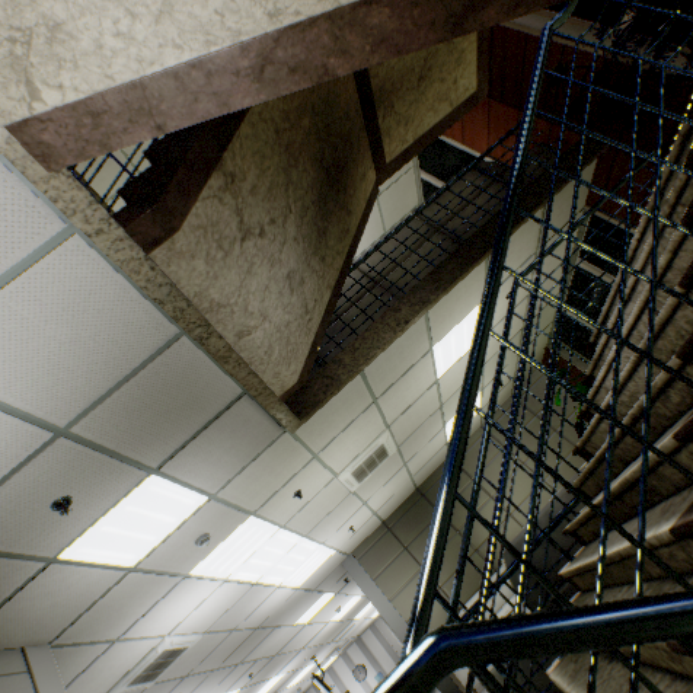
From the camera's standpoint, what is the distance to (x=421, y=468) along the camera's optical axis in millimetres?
9282

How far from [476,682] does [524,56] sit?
9333 millimetres

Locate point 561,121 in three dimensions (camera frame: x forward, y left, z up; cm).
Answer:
(240, -109, 114)

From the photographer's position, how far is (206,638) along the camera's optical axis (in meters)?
7.04

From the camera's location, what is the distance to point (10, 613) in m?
3.69

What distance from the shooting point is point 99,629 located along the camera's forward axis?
188 inches

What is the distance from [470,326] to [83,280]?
5.05m

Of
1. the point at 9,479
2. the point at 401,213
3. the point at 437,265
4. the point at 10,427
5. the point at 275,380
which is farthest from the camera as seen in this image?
the point at 401,213

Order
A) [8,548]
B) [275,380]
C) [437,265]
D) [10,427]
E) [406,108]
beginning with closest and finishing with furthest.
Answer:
[10,427] < [8,548] < [275,380] < [437,265] < [406,108]

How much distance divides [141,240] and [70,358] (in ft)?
2.62

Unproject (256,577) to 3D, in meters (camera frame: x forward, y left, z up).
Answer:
(6.89, 1.34, -3.45)

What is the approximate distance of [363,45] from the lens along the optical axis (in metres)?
1.74

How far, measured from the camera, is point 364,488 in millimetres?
7685

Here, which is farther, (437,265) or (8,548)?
(437,265)

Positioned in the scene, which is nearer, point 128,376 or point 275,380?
point 128,376

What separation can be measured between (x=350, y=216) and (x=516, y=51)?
2900mm

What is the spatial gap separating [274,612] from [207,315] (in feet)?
24.1

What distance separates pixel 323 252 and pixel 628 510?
138 inches

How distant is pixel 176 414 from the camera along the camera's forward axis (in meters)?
3.56

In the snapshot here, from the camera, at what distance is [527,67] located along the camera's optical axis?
574cm

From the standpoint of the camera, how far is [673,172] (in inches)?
103

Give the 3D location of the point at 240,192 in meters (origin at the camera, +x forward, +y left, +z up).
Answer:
(3.42, 0.77, 1.12)

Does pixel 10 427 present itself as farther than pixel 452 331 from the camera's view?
No
